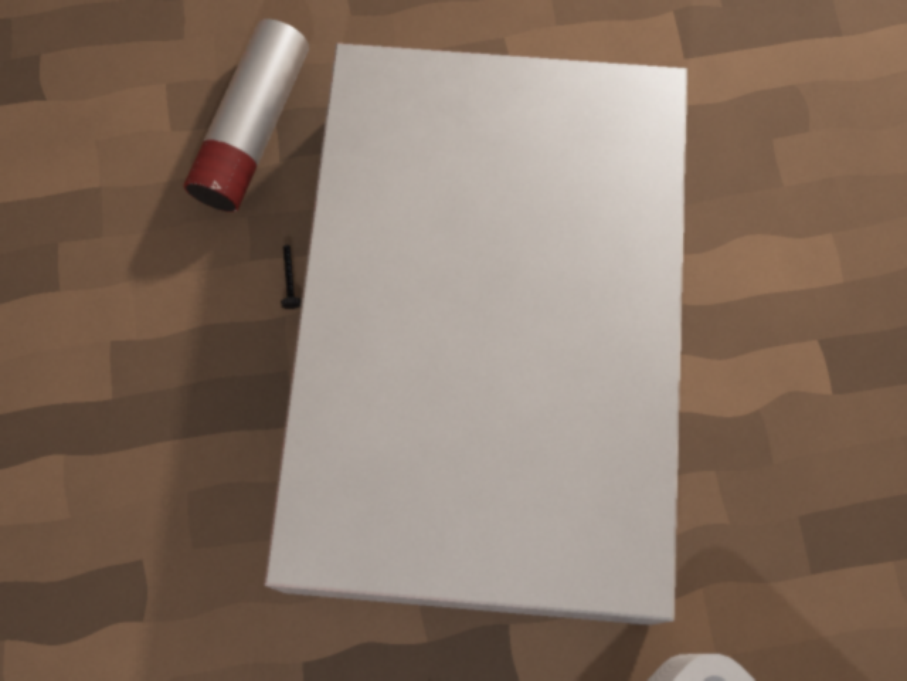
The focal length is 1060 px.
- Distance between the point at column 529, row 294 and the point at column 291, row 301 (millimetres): 88
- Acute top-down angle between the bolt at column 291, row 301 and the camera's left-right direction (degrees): 83
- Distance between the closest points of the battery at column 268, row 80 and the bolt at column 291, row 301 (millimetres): 21
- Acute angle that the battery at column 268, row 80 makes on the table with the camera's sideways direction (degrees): 71
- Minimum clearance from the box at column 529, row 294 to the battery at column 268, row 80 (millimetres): 19
